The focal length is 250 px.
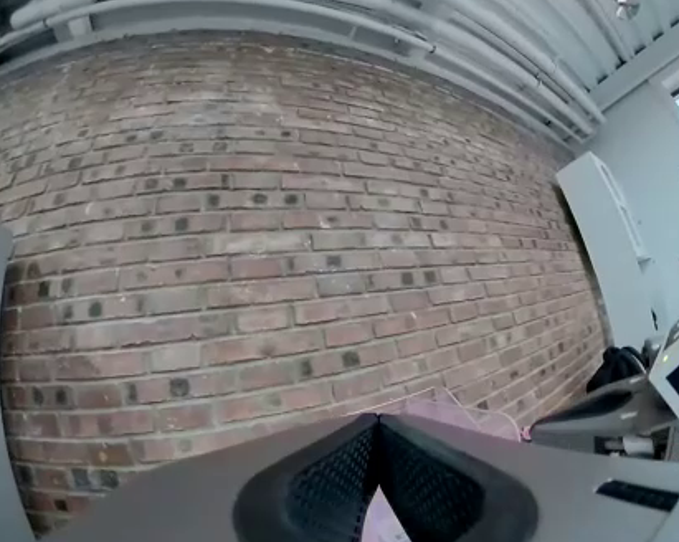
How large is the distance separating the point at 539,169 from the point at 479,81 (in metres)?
0.680

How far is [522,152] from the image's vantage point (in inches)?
46.63

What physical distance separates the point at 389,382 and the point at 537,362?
2.012ft

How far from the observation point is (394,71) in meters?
1.050

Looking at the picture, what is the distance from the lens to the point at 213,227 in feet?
1.866

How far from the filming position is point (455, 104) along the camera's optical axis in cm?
110.9

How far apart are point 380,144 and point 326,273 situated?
0.519 m

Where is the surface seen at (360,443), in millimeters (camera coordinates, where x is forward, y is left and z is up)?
(85, -6, -68)

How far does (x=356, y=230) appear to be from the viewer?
66.3 centimetres

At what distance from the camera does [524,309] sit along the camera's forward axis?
0.747 meters

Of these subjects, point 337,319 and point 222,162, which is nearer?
point 337,319

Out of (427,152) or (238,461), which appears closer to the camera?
(238,461)

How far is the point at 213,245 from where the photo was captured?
554mm

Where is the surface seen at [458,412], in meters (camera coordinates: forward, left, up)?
(0.552, -0.308, -0.380)

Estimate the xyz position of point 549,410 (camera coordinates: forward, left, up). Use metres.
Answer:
(0.627, -0.750, -0.513)

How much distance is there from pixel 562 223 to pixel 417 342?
4.088 ft

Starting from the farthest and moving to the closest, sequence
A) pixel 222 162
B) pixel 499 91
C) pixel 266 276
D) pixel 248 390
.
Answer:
pixel 499 91, pixel 222 162, pixel 266 276, pixel 248 390

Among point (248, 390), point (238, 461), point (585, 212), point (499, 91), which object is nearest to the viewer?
point (238, 461)

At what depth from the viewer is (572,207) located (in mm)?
1050

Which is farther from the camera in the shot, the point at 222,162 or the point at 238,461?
the point at 222,162

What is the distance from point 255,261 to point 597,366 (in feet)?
5.127

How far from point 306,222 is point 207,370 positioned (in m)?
0.405

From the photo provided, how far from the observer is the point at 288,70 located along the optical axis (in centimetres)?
83.6
